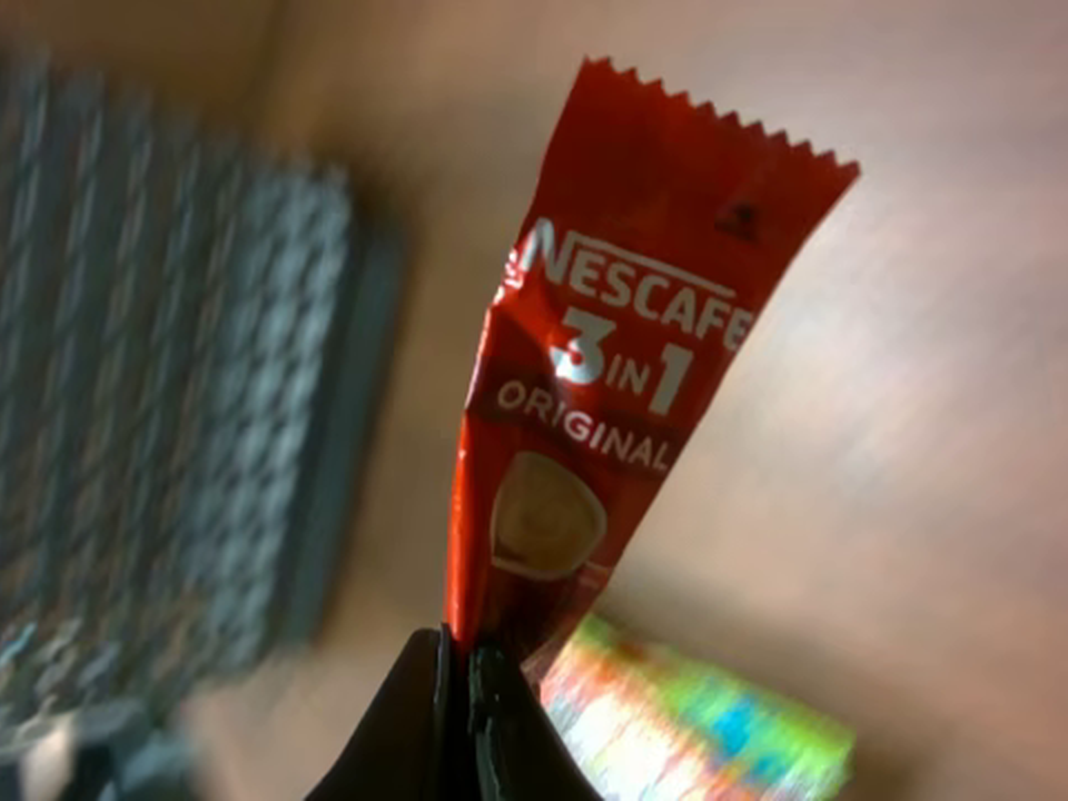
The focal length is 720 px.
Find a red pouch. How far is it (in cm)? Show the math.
Position in the image: (679, 208)
Opposite edges: (501, 642), (720, 119)
Span in pixels = sqrt((720 - 501)^2 + (642 - 119)^2) = 567 px
True span: about 6.2 cm
Depth = focal length * true span / span in pixels = 720 * 6.2 / 567 = 7.9 cm
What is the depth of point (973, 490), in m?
0.19
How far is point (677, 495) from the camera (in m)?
0.27
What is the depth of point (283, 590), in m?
0.47
